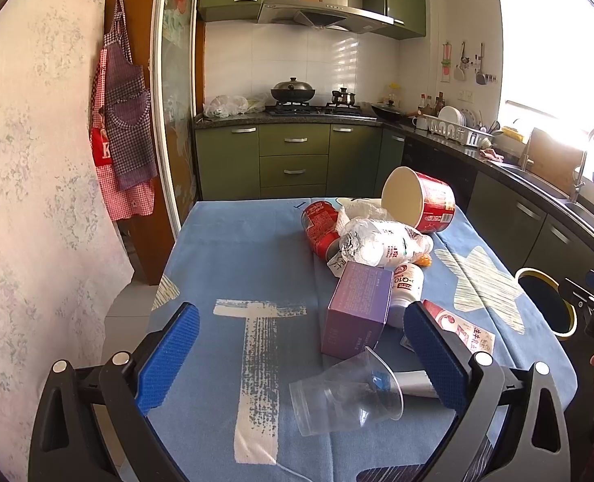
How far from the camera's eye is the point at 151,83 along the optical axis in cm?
64.8

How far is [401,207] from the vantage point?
432 millimetres

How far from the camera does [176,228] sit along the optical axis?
0.991 meters

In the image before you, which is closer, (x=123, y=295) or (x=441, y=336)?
(x=441, y=336)

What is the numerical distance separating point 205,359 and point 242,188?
4.791 ft

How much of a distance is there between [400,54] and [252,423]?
2.556m

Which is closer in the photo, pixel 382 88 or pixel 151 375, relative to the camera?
pixel 151 375

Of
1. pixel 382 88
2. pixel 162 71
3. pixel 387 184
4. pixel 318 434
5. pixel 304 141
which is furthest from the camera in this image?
pixel 382 88

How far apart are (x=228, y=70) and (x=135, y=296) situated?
5.548ft

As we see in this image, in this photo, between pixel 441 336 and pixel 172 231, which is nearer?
pixel 441 336

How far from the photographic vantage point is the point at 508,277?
0.347 meters

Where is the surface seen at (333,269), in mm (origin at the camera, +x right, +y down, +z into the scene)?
(51, 39, 347)

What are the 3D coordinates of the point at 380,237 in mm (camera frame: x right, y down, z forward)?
(102, -4, 296)

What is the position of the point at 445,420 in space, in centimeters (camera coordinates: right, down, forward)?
(15.2, 18.5, 17.1)

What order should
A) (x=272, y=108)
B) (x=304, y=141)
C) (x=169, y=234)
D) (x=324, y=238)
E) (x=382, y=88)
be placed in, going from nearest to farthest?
(x=324, y=238) < (x=169, y=234) < (x=304, y=141) < (x=272, y=108) < (x=382, y=88)

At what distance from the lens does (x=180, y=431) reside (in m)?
0.165

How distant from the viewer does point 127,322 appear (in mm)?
1006

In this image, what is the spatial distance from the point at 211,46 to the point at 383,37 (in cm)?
146.4

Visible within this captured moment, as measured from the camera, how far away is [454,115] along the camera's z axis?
48.70 inches

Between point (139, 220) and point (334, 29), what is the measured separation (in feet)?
6.563

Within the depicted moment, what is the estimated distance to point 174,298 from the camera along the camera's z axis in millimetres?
310

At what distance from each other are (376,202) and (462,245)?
0.211 meters

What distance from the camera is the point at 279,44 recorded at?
1.497m
